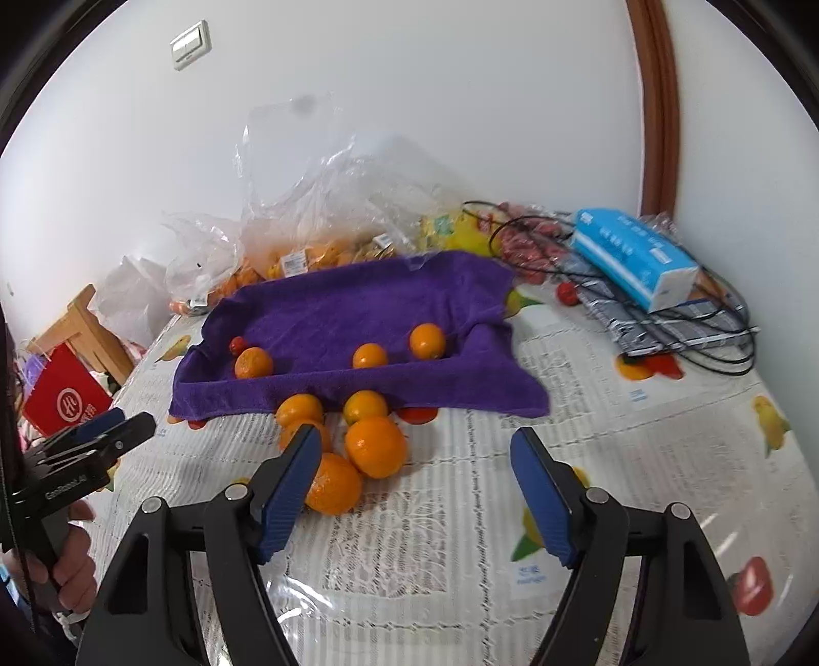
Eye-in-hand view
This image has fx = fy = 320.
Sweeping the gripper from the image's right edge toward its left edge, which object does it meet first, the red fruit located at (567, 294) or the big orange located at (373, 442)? The red fruit.
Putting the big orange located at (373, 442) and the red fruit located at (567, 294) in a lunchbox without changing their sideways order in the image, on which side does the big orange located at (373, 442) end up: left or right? Left.
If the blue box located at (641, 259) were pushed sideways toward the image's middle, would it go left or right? Left.
